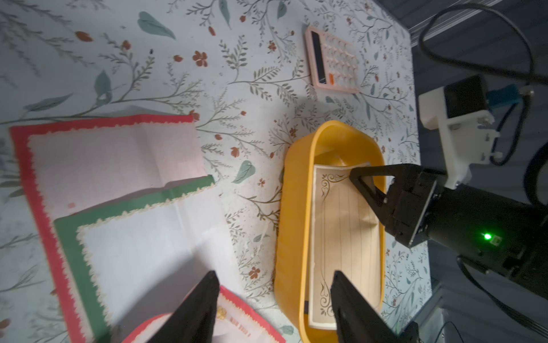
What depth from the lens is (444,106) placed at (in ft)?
0.56

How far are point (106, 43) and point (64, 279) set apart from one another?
176mm

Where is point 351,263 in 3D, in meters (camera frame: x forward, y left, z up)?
(0.240, -0.098, -0.108)

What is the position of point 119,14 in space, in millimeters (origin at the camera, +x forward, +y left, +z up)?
(168, 135, 129)

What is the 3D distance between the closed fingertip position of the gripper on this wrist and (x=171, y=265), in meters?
0.13

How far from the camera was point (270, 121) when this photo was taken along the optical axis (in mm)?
255

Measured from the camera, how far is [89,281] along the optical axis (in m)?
0.15

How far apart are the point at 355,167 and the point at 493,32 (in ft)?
1.94

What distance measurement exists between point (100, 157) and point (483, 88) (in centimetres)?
31.6

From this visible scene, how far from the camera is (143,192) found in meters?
0.17

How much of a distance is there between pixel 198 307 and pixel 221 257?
140 mm

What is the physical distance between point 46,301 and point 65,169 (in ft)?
0.29

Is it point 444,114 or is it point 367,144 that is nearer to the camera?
point 444,114

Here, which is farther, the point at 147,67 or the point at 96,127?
the point at 147,67

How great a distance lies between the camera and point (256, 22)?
24.9 cm

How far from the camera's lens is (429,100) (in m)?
0.18

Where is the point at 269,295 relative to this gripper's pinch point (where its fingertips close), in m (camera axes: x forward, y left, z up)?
(0.144, 0.006, -0.094)

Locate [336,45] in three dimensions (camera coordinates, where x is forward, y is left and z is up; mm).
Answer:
(324, -107, 198)

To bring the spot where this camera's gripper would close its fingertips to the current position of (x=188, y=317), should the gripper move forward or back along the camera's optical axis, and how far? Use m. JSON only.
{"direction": "back", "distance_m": 0.029}

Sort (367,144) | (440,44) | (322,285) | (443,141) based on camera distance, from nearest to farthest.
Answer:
(443,141), (322,285), (367,144), (440,44)

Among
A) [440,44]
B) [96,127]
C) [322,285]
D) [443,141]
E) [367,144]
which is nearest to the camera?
[96,127]

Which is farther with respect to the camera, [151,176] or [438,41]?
[438,41]

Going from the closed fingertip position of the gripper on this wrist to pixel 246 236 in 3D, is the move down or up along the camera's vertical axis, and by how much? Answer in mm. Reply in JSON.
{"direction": "down", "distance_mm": 21}

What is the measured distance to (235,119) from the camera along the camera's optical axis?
8.89 inches

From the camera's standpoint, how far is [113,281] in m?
0.15

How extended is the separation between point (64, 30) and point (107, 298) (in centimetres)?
19.7

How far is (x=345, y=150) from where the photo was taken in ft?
0.95
